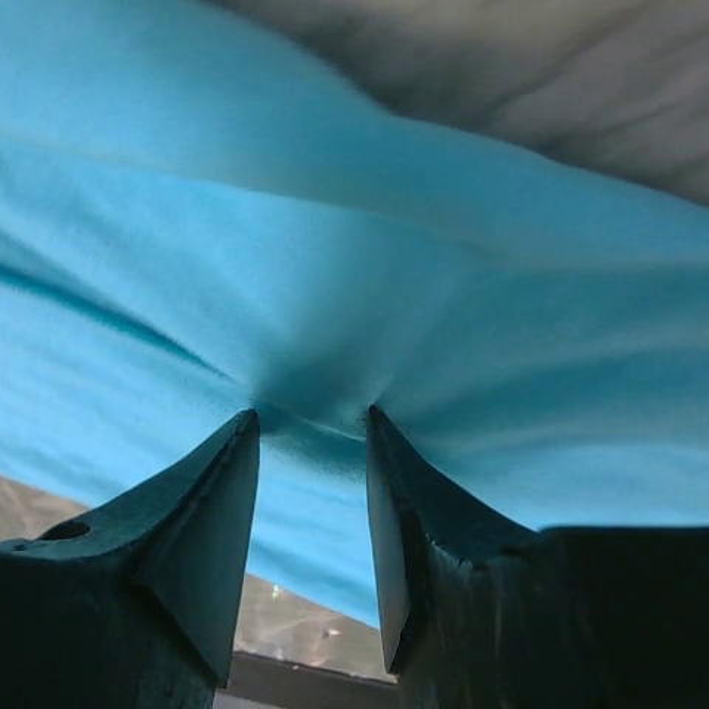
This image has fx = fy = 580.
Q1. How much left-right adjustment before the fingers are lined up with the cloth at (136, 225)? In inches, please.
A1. 1.4 in to the left

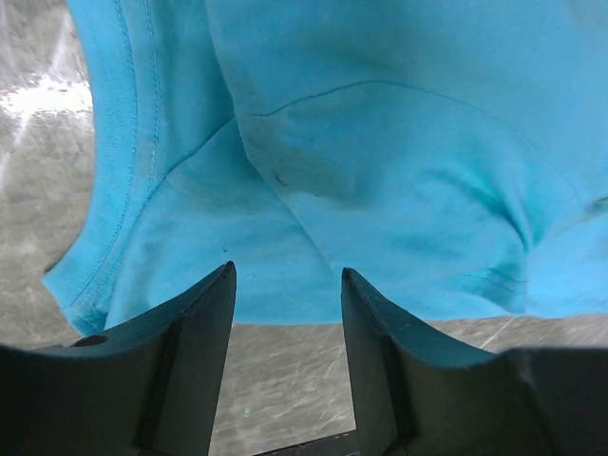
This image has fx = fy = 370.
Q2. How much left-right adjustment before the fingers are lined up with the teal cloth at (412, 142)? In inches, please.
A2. 2.1 in to the right

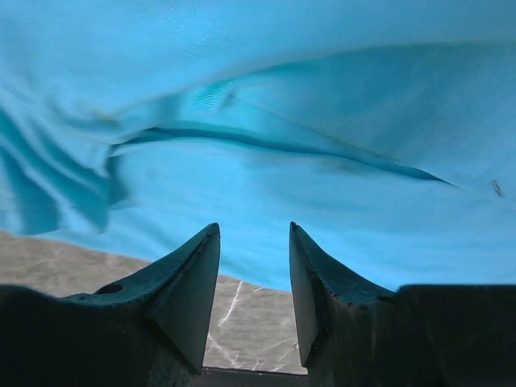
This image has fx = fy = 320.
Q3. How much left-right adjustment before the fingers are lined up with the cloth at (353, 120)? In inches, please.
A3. 1.8 in to the right

